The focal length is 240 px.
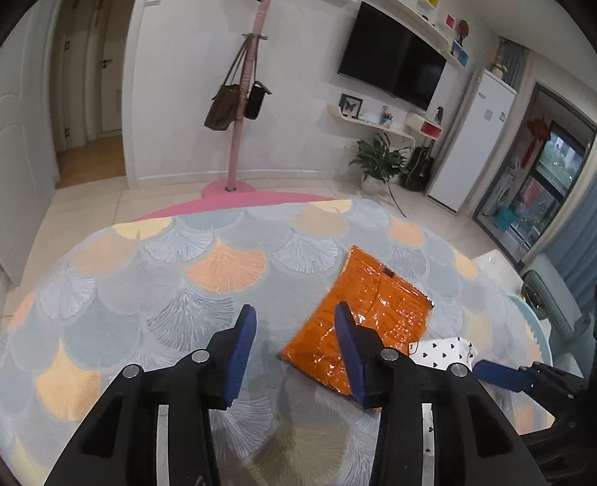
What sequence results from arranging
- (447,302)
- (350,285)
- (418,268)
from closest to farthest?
(350,285)
(447,302)
(418,268)

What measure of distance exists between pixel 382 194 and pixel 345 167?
1.424 feet

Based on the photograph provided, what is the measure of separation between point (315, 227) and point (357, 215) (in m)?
0.06

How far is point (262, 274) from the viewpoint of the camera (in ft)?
0.56

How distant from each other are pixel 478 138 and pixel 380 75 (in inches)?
52.47

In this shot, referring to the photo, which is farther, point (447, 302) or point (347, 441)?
point (447, 302)

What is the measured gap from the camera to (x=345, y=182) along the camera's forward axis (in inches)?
80.65

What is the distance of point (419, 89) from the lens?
158.2 cm

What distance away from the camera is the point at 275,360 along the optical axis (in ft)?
0.42

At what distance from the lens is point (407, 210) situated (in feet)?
6.68

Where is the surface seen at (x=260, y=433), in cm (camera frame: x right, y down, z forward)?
(-2.0, 10.0, 9.6)

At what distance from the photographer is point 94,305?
0.369 ft

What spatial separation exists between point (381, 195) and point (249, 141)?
1256 millimetres

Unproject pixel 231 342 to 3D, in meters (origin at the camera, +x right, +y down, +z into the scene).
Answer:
(-0.027, 0.039, 0.087)

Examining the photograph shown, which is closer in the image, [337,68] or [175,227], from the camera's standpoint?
[175,227]

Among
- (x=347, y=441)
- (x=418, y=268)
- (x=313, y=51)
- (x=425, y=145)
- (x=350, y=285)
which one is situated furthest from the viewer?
(x=425, y=145)

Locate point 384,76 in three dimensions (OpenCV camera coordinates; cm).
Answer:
(65.3, -126.9, 141.8)

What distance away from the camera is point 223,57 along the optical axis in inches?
40.58

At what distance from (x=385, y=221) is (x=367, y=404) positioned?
0.735 feet

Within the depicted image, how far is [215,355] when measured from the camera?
7.9 centimetres

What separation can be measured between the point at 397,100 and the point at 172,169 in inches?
73.54

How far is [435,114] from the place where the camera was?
6.338ft
